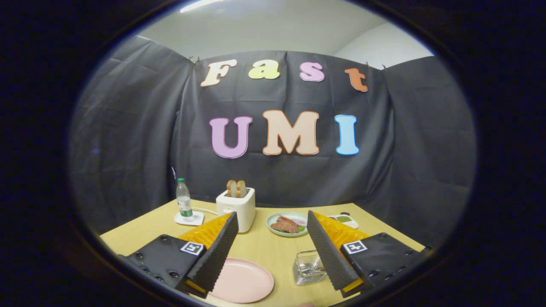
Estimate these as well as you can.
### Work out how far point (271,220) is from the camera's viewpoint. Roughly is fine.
59 cm.

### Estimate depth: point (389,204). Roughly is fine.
73 cm.

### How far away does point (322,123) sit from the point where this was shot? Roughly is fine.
83 cm.

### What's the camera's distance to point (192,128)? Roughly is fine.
86 cm.

